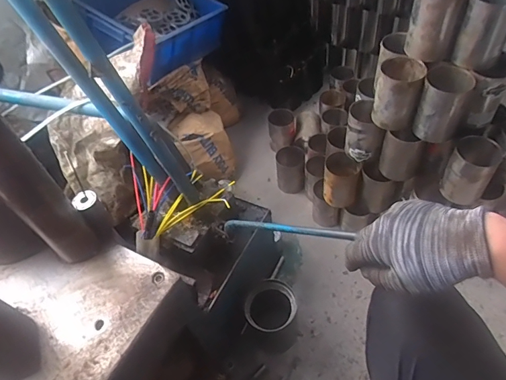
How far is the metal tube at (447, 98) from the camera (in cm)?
79.4
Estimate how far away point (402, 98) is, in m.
0.78
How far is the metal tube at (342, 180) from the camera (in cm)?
101.7
